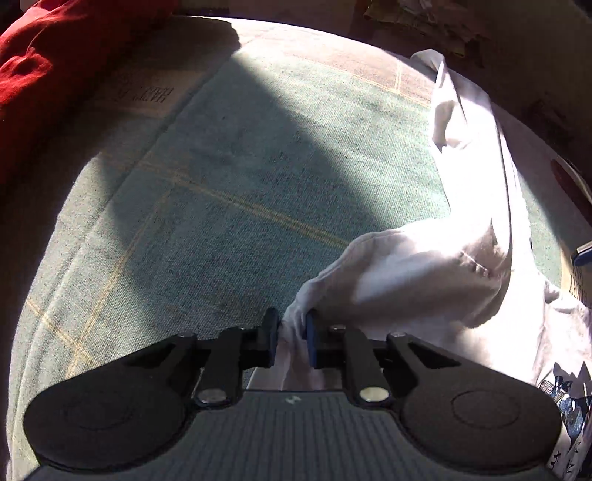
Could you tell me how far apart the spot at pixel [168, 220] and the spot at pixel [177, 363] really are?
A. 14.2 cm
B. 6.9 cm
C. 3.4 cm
A
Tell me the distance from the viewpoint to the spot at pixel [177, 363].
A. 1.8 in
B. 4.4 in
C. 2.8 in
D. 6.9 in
C
